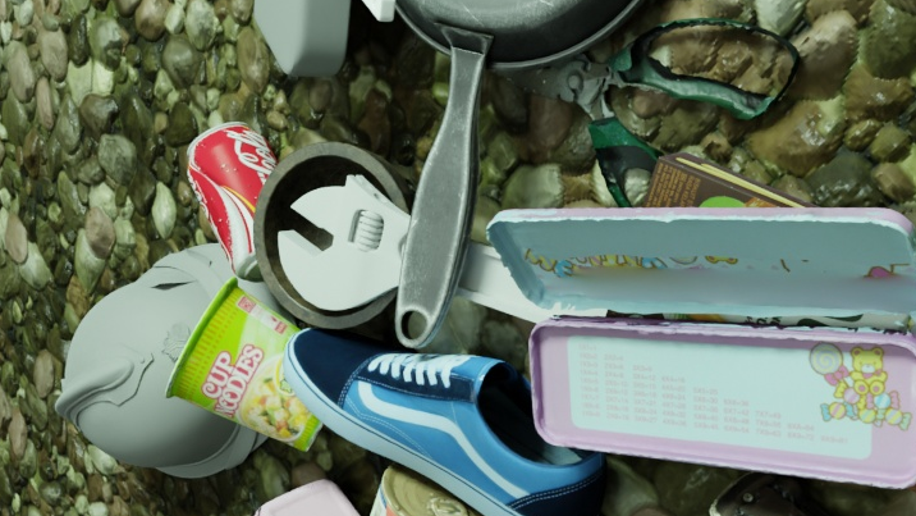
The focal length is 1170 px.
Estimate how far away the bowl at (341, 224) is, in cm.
78.8
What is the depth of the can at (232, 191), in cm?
85.1
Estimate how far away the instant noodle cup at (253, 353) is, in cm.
83.4
